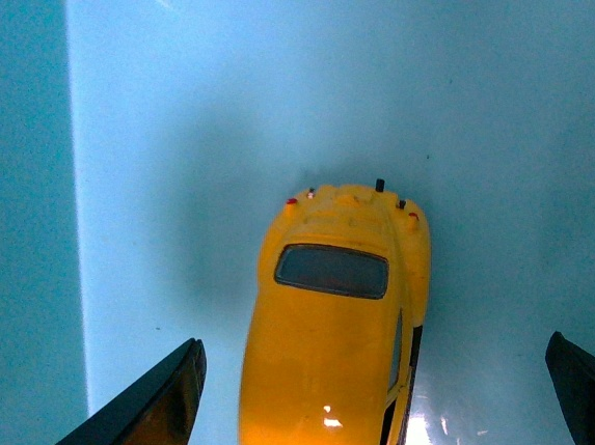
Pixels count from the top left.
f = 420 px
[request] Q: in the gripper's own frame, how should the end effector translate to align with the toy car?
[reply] Left 0.8 centimeters and up 1.2 centimeters.
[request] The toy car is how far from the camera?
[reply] Around 8.8 centimeters.
